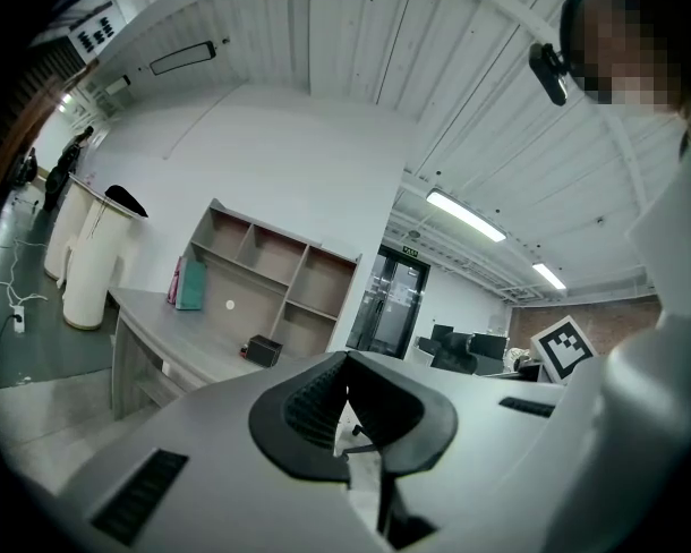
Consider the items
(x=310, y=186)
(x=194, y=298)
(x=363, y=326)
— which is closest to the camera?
(x=194, y=298)

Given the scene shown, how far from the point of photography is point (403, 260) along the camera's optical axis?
3827 mm

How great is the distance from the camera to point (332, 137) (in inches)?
40.69

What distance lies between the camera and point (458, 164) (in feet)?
4.951

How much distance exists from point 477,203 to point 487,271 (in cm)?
220.6

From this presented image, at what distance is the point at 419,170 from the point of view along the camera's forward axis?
71.72 inches

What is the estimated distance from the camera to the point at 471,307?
374.3 centimetres

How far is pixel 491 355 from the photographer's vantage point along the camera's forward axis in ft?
5.380

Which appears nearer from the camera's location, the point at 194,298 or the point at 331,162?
the point at 194,298

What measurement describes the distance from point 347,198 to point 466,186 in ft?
5.864

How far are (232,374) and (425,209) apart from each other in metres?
2.891

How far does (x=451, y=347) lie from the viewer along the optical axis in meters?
1.148

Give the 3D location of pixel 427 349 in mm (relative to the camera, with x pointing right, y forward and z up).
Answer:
(1521, 2883, -1368)

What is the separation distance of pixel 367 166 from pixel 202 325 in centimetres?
132.4

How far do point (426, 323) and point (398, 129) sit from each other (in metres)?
3.599

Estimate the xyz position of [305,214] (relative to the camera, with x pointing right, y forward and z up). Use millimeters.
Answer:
(-227, 916, 349)

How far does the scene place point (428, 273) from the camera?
374.9 cm

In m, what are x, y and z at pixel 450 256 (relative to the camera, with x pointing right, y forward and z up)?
(2.352, 3.479, 0.433)

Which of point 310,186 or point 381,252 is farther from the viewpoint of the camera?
point 381,252

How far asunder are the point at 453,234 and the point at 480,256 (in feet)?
2.600

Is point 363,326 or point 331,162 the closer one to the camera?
point 331,162

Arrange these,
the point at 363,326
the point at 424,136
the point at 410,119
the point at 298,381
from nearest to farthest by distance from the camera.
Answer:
1. the point at 298,381
2. the point at 410,119
3. the point at 424,136
4. the point at 363,326

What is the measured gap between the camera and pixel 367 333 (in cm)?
348.8
